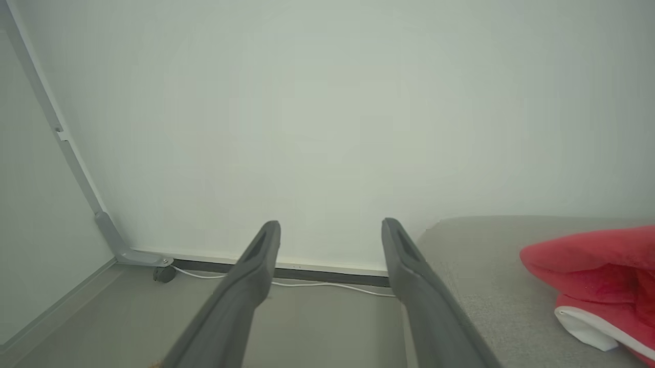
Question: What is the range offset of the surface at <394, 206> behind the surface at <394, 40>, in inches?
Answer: Approximately 7.2 inches

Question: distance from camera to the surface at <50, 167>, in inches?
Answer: Approximately 26.3 inches

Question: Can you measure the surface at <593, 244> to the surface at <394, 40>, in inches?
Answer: Approximately 18.1 inches

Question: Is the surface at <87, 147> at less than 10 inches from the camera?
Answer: No

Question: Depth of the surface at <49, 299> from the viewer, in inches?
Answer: Approximately 26.6 inches

